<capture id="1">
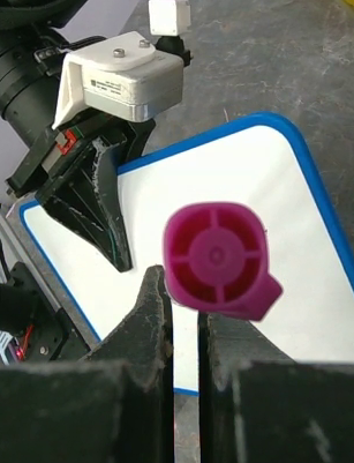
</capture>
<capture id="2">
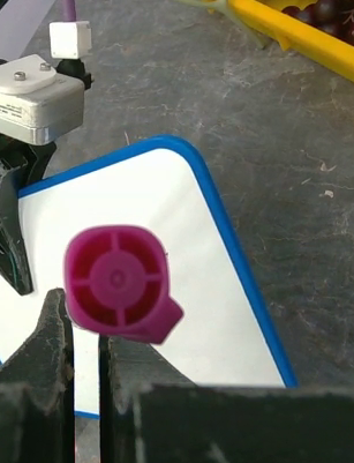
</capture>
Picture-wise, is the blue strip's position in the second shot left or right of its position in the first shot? Left
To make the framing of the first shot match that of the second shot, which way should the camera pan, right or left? Right
